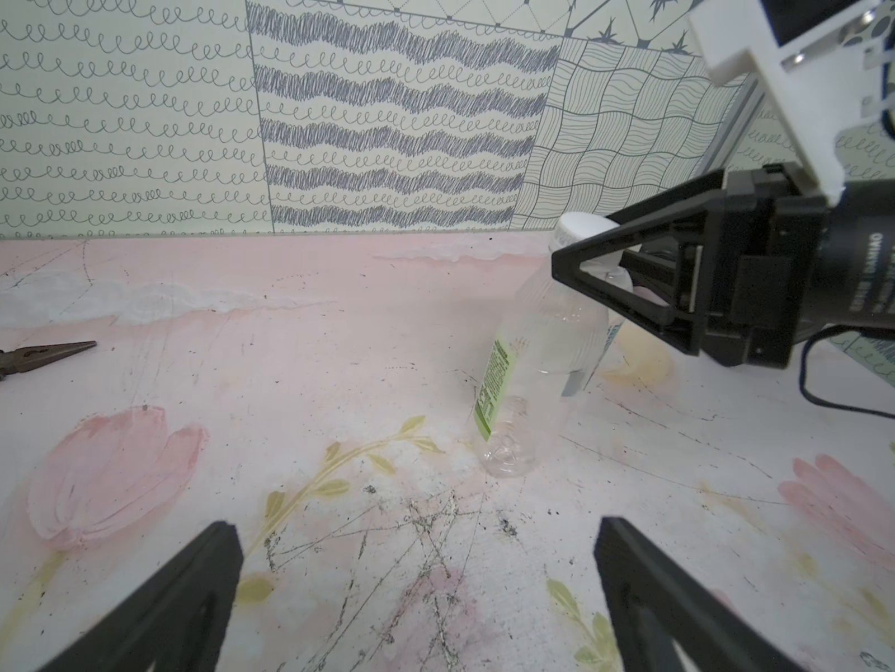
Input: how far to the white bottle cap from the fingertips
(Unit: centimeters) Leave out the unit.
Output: 18.0
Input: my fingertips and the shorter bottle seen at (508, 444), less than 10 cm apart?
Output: no
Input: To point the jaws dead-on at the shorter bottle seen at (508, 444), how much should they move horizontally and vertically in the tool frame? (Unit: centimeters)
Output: right by 7.5; down by 13.2
